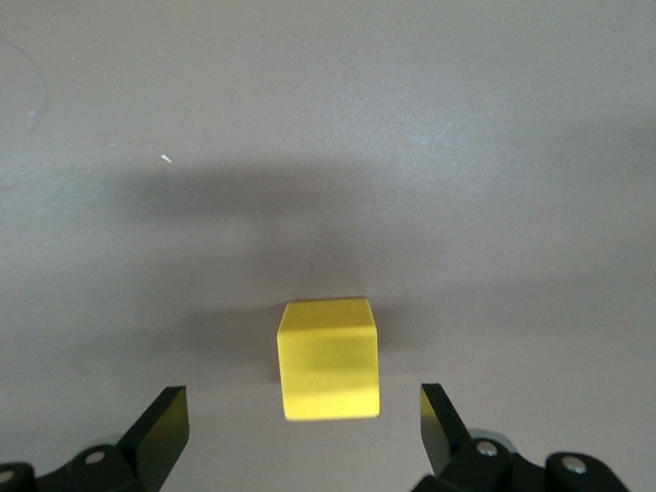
**Question:** How far back from the lens is the yellow block?
**Answer:** 7.8 inches

**Question:** will need to grip the yellow block, how wide is it
**Answer:** 2.0 inches

